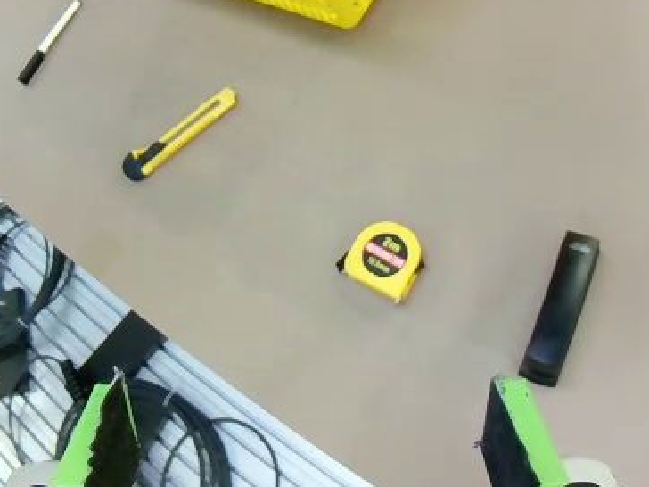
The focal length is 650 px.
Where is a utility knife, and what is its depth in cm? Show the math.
Pixel: (177, 132)
Endpoints: (125, 176), (232, 89)
Size in the image = sqrt((232 - 125)^2 + (176 - 89)^2) = 138 px
True size ≈ 14.6 cm
Distance from the camera = focal length * true size / size in the image = 650 * 14.6 / 138 = 68.8 cm
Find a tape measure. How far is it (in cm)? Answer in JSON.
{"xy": [386, 259], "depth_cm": 53.4}
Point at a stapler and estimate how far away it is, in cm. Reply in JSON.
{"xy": [560, 307], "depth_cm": 45.3}
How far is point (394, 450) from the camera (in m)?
0.495
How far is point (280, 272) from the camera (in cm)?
58.6
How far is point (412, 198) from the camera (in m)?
0.571
